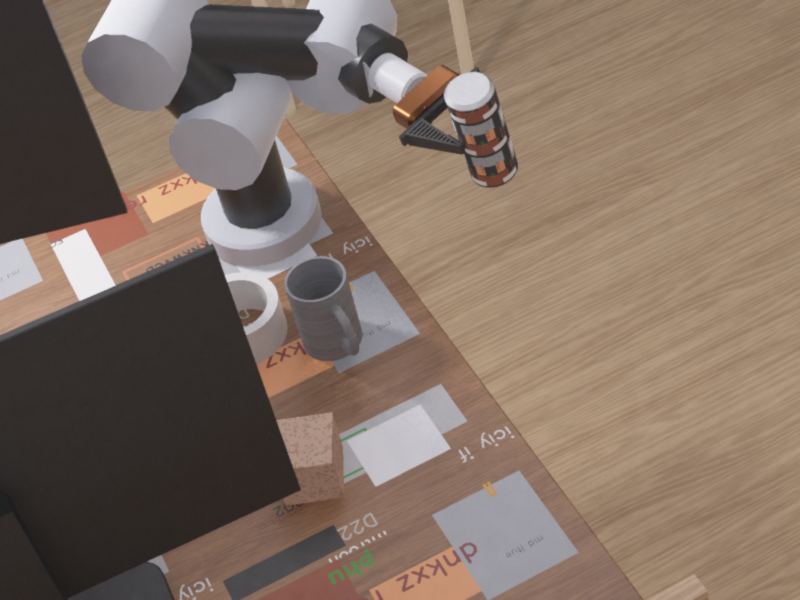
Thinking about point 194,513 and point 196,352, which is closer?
point 196,352

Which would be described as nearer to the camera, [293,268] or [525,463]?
[525,463]

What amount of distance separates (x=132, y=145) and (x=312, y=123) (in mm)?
385

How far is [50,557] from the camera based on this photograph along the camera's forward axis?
1.404m

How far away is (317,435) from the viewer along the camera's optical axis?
1601 mm

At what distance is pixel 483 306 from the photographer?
2.898 metres

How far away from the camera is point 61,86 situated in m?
1.630

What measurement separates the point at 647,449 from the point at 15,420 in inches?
59.88

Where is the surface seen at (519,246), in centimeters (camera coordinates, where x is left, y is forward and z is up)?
(-22.1, 298.6, 9.9)

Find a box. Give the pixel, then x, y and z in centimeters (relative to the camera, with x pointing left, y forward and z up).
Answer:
[314, 457], at (8.4, 158.2, -15.5)

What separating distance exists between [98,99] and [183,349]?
2295 mm

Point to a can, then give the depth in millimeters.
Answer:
[481, 129], 1669 millimeters

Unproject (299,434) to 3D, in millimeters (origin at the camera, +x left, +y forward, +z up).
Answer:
(100, 1605, -134)

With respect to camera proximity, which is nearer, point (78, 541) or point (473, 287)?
point (78, 541)

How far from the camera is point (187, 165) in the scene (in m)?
1.776

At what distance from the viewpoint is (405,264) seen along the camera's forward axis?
9.855ft

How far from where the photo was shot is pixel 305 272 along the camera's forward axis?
5.674ft

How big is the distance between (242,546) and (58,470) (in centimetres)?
30.3

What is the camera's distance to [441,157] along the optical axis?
3.190 m
